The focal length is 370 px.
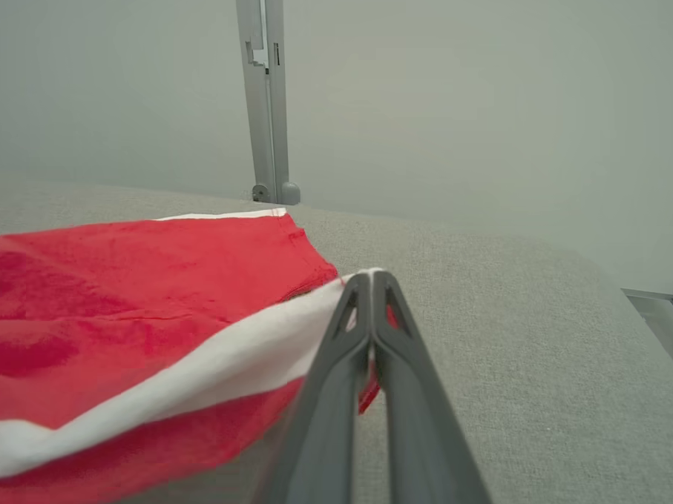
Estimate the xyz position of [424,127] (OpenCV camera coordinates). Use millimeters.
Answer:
(168, -237, 690)

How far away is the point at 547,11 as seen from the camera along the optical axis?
1.831 feet

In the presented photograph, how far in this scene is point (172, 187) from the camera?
0.830 m

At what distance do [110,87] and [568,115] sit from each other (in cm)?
86.7

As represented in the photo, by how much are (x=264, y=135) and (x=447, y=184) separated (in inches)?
15.07

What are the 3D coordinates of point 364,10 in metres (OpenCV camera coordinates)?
(0.047, -0.400, 0.600)

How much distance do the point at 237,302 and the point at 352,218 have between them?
19.7 centimetres

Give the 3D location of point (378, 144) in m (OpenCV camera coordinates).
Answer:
(0.083, -0.212, 0.723)

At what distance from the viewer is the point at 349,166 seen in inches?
29.81

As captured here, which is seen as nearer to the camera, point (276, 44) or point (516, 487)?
point (516, 487)

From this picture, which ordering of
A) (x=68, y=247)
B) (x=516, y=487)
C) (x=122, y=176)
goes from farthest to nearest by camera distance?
(x=122, y=176) > (x=68, y=247) > (x=516, y=487)

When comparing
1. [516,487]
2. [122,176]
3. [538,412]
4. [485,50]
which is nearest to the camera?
[516,487]

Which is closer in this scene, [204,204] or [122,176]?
[204,204]

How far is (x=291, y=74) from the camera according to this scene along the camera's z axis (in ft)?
2.210

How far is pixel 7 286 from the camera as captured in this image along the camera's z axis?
0.943 ft

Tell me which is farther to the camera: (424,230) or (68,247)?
(424,230)

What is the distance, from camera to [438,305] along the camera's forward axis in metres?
0.323

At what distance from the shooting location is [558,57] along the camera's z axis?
0.590 m

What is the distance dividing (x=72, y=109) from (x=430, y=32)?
0.713 meters

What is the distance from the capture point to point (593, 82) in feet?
1.976

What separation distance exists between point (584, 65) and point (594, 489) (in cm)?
65.7

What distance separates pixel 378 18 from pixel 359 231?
41.1cm

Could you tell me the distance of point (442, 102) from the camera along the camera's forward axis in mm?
659
